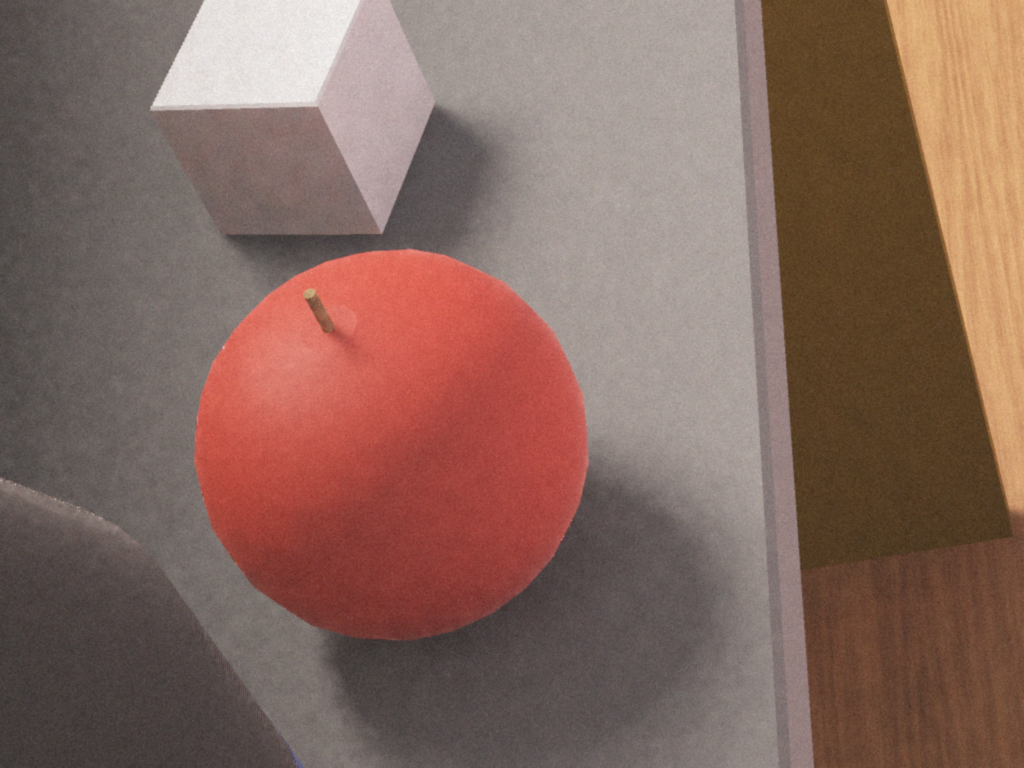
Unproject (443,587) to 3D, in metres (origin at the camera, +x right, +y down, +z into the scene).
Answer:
(-0.013, 0.039, 0.445)

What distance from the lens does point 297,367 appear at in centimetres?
44.2

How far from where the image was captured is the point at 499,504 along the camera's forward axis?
0.440 meters

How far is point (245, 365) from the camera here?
1.476 ft

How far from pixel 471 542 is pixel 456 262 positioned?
60 millimetres

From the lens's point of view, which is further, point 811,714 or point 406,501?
point 811,714

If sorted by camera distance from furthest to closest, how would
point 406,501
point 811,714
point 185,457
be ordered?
point 811,714 → point 185,457 → point 406,501

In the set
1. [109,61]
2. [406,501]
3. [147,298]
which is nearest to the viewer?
[406,501]

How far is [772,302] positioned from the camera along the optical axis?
536 mm

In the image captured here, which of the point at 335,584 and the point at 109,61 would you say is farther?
the point at 109,61

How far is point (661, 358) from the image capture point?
0.514 metres

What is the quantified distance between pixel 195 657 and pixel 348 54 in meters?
0.314

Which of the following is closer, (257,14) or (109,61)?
(257,14)

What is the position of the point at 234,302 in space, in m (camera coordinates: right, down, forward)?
(-0.068, -0.020, 0.569)

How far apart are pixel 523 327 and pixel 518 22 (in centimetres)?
17.3

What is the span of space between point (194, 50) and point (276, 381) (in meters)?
0.148

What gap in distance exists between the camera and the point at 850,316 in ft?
3.774

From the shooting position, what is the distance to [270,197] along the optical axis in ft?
1.862

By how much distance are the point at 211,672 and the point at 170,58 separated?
40.6 cm

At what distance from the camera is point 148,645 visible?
248 mm

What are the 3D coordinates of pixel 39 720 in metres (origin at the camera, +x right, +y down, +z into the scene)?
(-0.047, 0.034, 0.232)

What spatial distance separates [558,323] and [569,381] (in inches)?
2.85

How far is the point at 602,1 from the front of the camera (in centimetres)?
60.0
